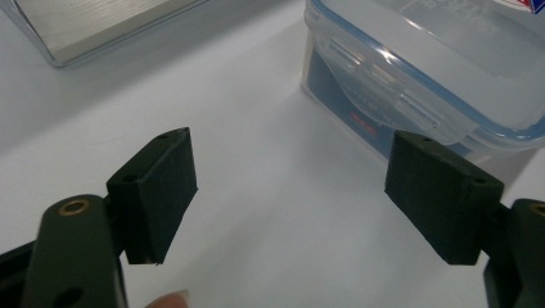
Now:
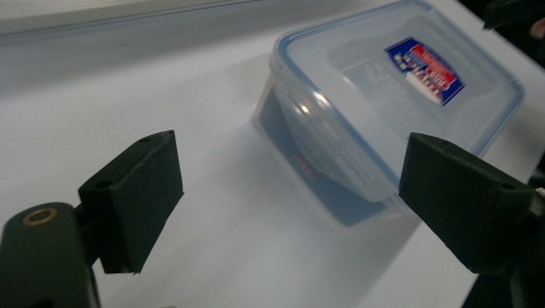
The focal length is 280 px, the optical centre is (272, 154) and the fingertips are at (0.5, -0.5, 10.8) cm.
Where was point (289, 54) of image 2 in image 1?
[324, 1]
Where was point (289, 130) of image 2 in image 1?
[340, 87]
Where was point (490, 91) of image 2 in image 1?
out of view
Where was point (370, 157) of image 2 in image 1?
[437, 93]
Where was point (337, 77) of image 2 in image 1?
[387, 14]
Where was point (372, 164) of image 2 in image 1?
[440, 101]
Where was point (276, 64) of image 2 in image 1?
[312, 16]
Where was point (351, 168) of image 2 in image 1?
[415, 112]
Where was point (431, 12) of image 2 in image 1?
out of view
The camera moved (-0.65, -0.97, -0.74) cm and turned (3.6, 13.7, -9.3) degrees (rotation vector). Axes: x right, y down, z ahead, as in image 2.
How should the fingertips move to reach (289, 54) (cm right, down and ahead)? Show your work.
In image 1: (324, 1)
Lens distortion: small
Corrected for the turn = (324, 1) rotated by (-3.6, -13.7, 9.3) degrees = (277, 31)
Shift in y = 31 - 54 = -23 px
Pixels from centre = 31 - 154 = -123 px
Depth = (focal length * move down - pixels from centre * move ahead) / shift = (280 * (-0.97) - (-123) * (-0.74)) / (-23) = (-271.6 - 91.02) / (-23) = -362.62 / (-23) = 15.8 cm
Right of the camera = (x - centre x) * depth / focal length = (289 - 272) * 15.8 / 280 = 1.0 cm
Down from the camera = (y - centre y) * depth / focal length = (54 - 154) * 15.8 / 280 = -5.6 cm
Offset = (right, down, depth) - fingertips = (1.0, -5.6, 15.8) - (0.5, -0.5, 10.8) = (0.5, -5.1, 5.0) cm
Between the fingers? no
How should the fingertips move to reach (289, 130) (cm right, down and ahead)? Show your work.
In image 1: (340, 87)
Lens distortion: small
Corrected for the turn = (340, 87) rotated by (-3.6, -13.7, 9.3) degrees = (280, 113)
Shift in y = 113 - 130 = -17 px
Pixels from centre = 113 - 154 = -41 px
Depth = (focal length * move down - pixels from centre * move ahead) / shift = (280 * (-0.97) - (-41) * (-0.74)) / (-17) = (-271.6 - 30.34) / (-17) = -301.94 / (-17) = 17.8 cm
Right of the camera = (x - centre x) * depth / focal length = (289 - 272) * 17.8 / 280 = 1.1 cm
Down from the camera = (y - centre y) * depth / focal length = (130 - 154) * 17.8 / 280 = -1.5 cm
Offset = (right, down, depth) - fingertips = (1.1, -1.5, 17.8) - (0.5, -0.5, 10.8) = (0.6, -1.0, 7.0) cm
Between the fingers? no
